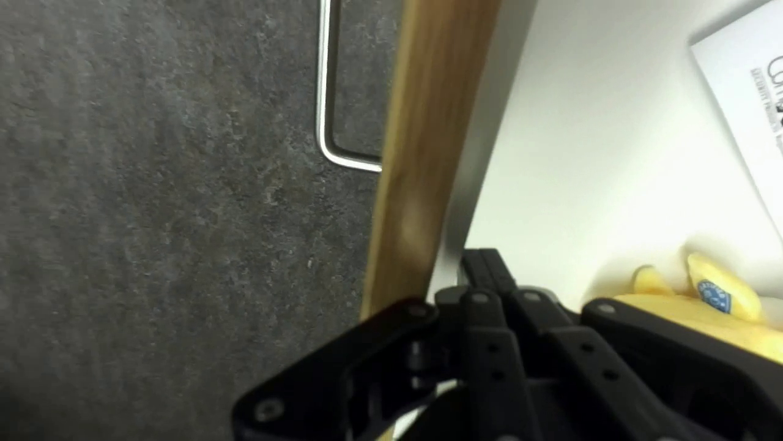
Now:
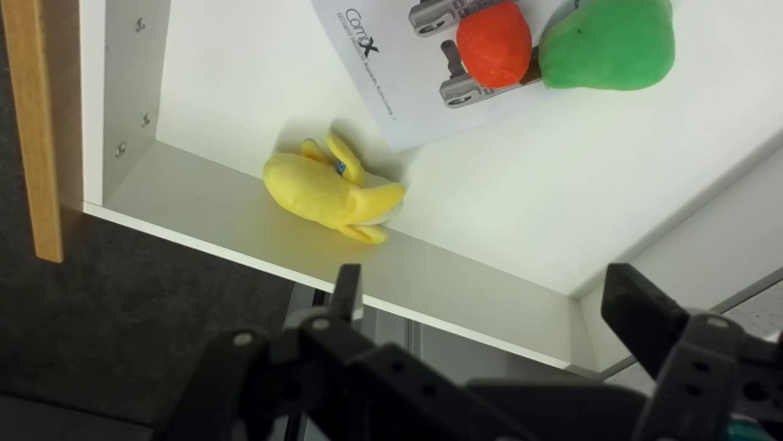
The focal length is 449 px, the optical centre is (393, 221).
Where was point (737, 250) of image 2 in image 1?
out of view
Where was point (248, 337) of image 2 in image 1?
on the gripper
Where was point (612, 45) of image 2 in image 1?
out of view
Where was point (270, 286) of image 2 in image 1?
hidden
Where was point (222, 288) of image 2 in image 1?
hidden
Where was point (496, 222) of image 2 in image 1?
out of view
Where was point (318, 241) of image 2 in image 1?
hidden
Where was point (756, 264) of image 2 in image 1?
out of view
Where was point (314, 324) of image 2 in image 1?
on the gripper
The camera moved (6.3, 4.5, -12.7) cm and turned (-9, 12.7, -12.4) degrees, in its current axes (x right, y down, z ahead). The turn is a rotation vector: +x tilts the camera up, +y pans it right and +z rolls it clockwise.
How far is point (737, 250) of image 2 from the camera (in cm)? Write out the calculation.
Same point in image 1: out of view, so can't triangulate
Estimated depth ~ 34.9 cm
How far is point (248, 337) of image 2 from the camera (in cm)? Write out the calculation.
Same point in image 1: it moves with the camera, so can't triangulate
Estimated depth ~ 10.8 cm
